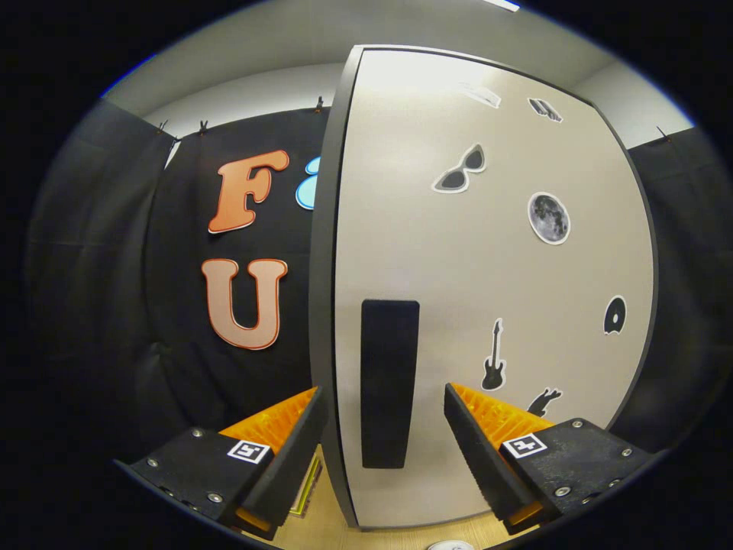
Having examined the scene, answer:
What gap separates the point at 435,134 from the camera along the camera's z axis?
0.16m

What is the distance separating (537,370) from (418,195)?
0.18 meters

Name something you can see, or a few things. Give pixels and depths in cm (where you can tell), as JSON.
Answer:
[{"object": "dark upright handle", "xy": [389, 382]}, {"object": "light wooden floor", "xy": [319, 535]}, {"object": "moon", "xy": [549, 218], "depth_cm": 15.5}, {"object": "pale shoe cabinet door", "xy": [495, 290], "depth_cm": 15.6}, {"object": "guitar", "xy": [493, 357], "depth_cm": 15.4}]

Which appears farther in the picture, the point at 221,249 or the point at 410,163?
the point at 221,249

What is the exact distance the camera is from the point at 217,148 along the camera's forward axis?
0.74 meters

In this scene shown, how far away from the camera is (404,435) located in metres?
0.13

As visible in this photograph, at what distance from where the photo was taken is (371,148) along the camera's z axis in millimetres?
167

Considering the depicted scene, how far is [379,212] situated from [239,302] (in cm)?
69.0

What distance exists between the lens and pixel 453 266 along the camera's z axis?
0.16 m

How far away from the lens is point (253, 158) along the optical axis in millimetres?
727

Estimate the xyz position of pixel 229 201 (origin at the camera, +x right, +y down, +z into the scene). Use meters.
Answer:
(-0.461, -0.286, 0.718)

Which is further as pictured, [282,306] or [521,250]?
[282,306]

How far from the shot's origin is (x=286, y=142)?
0.73m

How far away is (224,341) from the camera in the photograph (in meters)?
0.71

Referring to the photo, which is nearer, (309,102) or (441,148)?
(441,148)

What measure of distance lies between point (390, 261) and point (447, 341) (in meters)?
0.07

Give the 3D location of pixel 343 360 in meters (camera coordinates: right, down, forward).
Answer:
(-0.016, 0.066, 0.159)

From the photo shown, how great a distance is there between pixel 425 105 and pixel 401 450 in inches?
12.29
